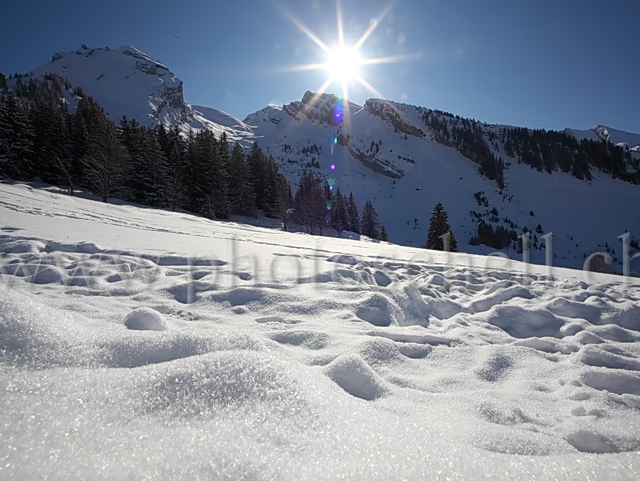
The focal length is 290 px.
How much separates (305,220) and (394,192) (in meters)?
45.2

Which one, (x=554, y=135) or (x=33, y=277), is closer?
(x=33, y=277)

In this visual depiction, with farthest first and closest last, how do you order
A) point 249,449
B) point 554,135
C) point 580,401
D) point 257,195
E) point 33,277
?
point 554,135 > point 257,195 > point 33,277 > point 580,401 > point 249,449

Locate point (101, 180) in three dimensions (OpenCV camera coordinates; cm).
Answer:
(-1506, -411, 2013)

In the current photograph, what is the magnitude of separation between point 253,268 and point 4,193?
9737 millimetres

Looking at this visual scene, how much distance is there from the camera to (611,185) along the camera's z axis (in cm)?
6319

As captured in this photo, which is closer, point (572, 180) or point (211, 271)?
point (211, 271)

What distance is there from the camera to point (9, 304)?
1477mm

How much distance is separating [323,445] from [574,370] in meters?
2.15

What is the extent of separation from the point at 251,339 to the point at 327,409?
0.69 metres

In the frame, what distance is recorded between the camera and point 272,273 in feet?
11.8

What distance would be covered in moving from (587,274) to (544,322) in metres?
3.07

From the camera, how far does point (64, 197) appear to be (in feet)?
40.0

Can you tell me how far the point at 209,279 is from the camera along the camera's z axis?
316 cm

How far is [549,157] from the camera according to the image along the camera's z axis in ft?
246

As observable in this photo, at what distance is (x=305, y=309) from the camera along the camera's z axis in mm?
2668

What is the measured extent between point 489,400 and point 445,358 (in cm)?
50

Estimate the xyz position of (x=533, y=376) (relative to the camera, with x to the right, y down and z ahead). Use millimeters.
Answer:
(1490, 946, 1995)

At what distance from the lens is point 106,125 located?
74.4 feet

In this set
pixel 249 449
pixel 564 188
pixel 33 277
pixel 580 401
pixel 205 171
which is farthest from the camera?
pixel 564 188

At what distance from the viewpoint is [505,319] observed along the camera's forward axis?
119 inches

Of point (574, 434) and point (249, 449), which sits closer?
point (249, 449)

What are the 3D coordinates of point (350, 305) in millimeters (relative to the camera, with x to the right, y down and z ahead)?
(307, 646, 2869)
